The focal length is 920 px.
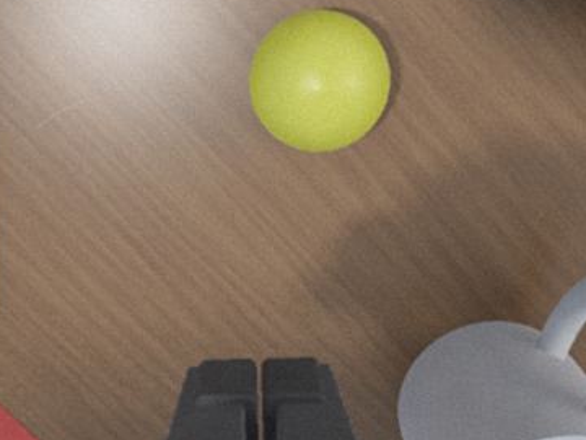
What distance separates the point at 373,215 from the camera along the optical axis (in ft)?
1.039

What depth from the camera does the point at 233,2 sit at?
298mm

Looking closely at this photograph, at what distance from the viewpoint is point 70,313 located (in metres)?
0.322

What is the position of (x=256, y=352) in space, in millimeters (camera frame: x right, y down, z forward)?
(-13, 48, 328)

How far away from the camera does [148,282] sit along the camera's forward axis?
32.0 cm

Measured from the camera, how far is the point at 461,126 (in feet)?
1.017

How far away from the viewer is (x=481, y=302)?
1.067 feet

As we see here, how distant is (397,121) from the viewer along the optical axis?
30.9 cm

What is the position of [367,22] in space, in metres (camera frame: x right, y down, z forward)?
(0.024, -0.064, 0.301)

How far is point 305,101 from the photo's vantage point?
0.867 ft

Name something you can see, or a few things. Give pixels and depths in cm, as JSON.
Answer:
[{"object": "ball", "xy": [319, 80], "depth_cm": 26.2}, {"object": "mug", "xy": [544, 403], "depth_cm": 26.4}]
